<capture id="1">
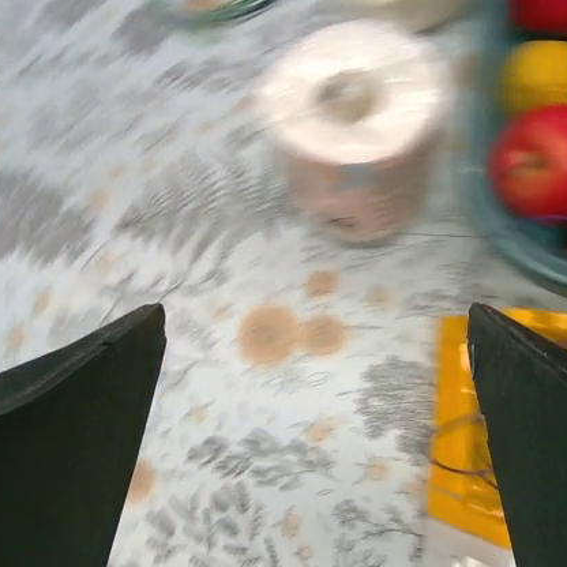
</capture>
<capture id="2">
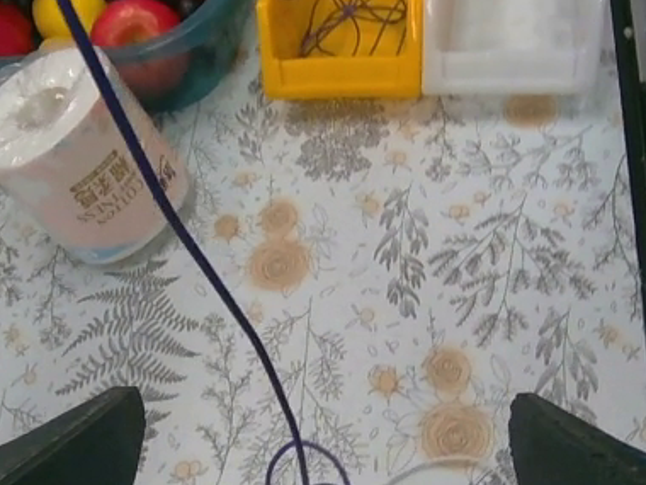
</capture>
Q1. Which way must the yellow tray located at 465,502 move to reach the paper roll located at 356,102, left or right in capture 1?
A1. left

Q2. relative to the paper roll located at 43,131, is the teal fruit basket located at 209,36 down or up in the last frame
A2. up

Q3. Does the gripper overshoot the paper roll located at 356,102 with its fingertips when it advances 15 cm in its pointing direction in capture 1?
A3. no

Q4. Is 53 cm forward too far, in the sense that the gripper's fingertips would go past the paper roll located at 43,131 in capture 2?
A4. yes

